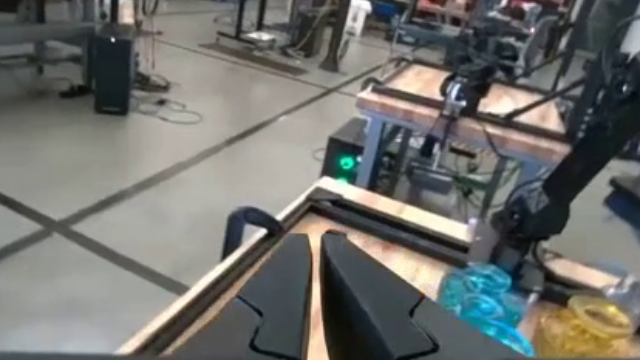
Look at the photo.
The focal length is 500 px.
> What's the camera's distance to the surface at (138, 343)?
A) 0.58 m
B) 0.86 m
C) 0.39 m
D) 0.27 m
A
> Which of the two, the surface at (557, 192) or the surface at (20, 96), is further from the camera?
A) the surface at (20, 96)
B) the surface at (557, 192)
A
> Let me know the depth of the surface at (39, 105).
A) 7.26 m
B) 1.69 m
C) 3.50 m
C
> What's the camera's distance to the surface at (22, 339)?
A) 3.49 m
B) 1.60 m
B
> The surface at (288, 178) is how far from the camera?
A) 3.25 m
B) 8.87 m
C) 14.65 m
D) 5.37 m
A
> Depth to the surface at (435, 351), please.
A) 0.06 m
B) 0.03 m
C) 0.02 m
A
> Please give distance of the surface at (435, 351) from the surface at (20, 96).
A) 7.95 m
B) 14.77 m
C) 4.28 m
C
